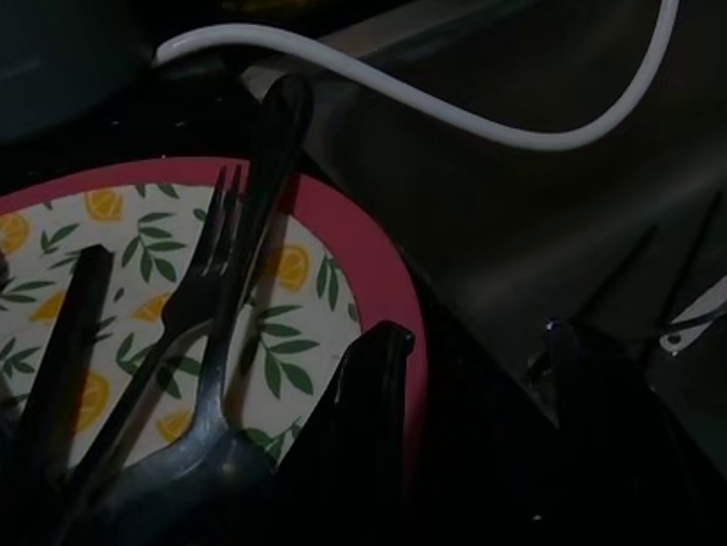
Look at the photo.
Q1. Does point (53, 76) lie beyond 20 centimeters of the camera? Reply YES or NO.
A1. YES

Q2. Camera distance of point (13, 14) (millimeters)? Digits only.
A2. 291

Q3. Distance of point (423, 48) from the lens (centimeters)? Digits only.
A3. 39.0

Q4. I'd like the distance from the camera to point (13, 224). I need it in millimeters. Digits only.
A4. 240

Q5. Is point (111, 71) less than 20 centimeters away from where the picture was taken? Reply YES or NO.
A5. NO

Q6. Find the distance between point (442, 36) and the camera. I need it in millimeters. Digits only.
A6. 393

